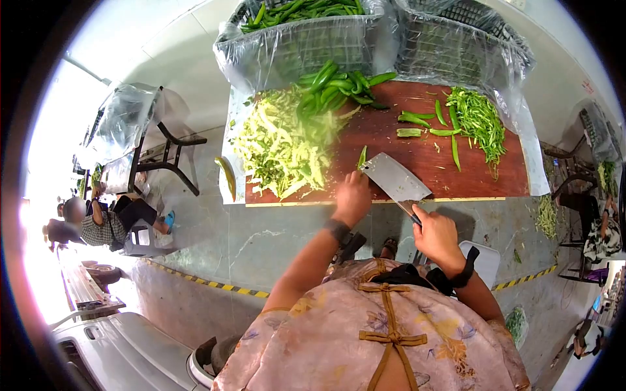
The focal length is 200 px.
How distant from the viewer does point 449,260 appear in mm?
303

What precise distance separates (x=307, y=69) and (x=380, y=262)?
573 millimetres

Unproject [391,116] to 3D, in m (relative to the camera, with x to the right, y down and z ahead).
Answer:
(0.175, -0.262, 0.521)

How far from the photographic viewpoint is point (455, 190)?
0.494 m

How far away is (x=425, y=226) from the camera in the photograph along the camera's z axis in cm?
34.0

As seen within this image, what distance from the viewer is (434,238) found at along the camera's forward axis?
32.2 cm

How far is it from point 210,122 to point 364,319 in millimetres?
1628

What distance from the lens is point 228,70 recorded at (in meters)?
0.402

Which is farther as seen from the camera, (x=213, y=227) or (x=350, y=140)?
(x=213, y=227)

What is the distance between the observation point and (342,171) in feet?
1.728

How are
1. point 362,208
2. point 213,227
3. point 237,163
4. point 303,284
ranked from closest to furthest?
point 303,284
point 362,208
point 237,163
point 213,227

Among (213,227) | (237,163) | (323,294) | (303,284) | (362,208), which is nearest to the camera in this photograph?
(323,294)

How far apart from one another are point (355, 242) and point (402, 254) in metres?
0.846

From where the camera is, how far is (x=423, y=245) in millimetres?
338

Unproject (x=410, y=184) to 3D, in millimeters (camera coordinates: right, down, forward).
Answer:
(188, -54, 448)

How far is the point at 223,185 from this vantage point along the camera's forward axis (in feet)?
1.900

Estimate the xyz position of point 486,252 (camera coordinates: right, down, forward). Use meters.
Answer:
(0.715, 0.212, 0.702)

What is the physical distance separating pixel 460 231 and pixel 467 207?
183 millimetres

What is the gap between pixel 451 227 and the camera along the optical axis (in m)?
0.325

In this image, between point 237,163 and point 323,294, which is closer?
point 323,294

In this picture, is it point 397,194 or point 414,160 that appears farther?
point 414,160

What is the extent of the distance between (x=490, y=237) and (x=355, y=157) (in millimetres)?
1279

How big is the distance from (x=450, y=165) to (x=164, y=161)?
1.537 metres
